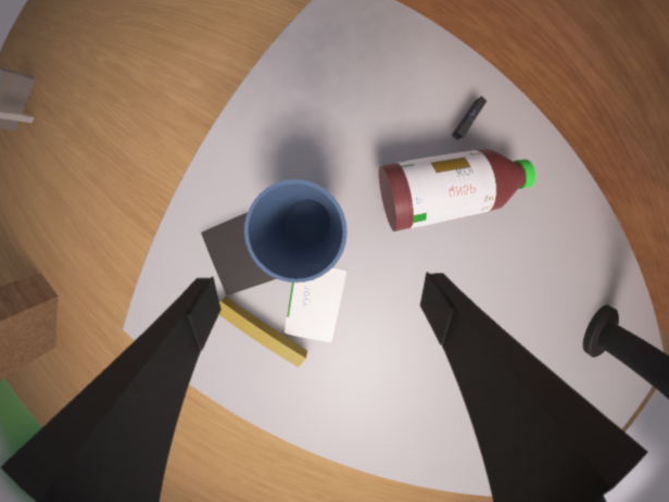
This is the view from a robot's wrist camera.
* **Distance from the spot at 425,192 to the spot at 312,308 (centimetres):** 16.7
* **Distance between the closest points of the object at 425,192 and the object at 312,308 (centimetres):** 6.6
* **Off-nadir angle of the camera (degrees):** 11
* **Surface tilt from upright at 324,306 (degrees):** 90
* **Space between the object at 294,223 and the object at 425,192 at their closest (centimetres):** 4.4
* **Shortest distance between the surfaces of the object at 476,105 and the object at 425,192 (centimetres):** 1.8
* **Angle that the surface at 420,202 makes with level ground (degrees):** 14
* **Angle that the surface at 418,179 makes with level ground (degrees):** 22
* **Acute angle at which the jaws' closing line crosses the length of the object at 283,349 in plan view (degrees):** 36
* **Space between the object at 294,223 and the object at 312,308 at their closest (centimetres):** 1.6
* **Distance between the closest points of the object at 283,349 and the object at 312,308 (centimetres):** 0.5
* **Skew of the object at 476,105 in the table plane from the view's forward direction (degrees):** 32
